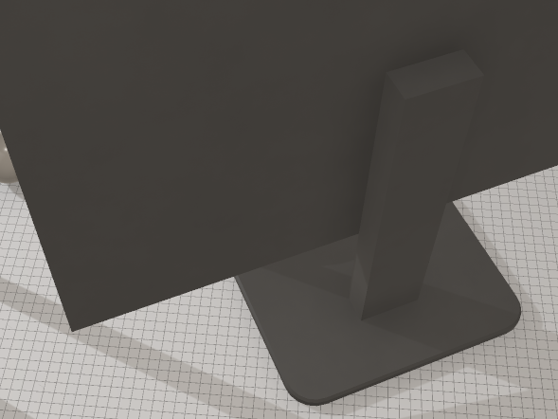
<question>How much distance separates the camera from the monitor near [304, 144]? Tell me briefly.</question>
<answer>That's 55.9 cm.</answer>
<question>How much distance separates the camera from the point at [413, 161]? Tell me briefly.</question>
<answer>That's 57.7 cm.</answer>
<question>How much distance separates the camera from the point at [470, 358]? Tell me briefly.</question>
<answer>That's 72.9 cm.</answer>
